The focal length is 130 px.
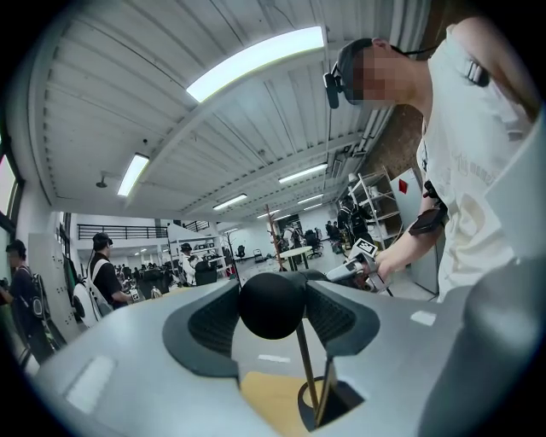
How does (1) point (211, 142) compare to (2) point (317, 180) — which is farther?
(2) point (317, 180)

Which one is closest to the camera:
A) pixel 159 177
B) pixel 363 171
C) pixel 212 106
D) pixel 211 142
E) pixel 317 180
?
pixel 212 106

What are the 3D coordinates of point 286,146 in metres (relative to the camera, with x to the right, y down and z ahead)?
(0.292, -1.412, 2.324)

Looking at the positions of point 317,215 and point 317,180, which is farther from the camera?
point 317,215

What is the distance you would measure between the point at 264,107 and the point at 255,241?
4.74 meters

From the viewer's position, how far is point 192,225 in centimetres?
587.4

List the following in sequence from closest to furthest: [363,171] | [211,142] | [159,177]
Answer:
[211,142] < [159,177] < [363,171]

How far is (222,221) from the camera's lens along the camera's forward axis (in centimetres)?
465.4

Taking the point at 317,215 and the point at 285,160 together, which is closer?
the point at 285,160

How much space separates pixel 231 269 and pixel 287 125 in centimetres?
486.3

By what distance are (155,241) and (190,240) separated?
5.26 meters

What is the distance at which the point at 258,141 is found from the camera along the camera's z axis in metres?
2.02

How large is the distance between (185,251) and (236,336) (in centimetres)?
175.4

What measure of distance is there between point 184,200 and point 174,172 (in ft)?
4.41

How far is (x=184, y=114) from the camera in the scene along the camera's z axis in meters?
1.12

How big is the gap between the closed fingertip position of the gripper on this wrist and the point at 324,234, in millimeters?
5932

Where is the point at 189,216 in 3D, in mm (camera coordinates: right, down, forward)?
(-2812, -75, 4038)

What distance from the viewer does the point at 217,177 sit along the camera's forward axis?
9.062ft

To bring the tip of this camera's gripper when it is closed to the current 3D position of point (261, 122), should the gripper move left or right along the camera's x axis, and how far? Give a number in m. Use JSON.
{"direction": "left", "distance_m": 0.151}

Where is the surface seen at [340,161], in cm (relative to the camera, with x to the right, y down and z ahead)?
(173.7, -142.2, 285.2)

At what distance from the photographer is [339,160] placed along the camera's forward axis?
2.85 m

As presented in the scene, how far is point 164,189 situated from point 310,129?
3.19 m

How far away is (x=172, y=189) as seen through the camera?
2.52 meters

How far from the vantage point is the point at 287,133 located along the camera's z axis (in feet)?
6.50

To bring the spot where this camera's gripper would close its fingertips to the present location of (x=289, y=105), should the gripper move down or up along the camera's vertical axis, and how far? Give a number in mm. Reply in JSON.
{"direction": "up", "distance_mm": 1597}

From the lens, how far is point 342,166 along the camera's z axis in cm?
311.0

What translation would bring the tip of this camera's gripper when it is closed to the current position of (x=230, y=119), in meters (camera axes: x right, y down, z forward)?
(-0.549, -1.386, 1.326)
